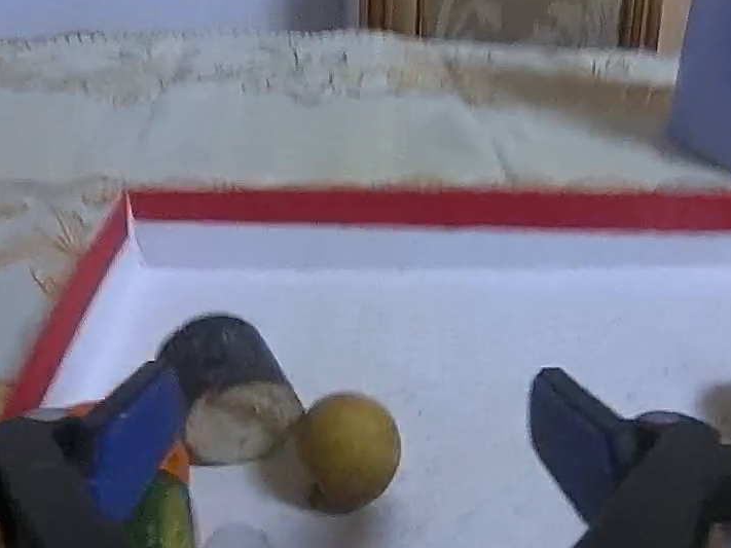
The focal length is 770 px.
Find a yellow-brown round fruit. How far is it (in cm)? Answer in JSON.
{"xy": [344, 437], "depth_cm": 18.7}
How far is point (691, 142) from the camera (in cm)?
44.4
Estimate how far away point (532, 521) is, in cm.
19.1
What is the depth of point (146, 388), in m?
0.127
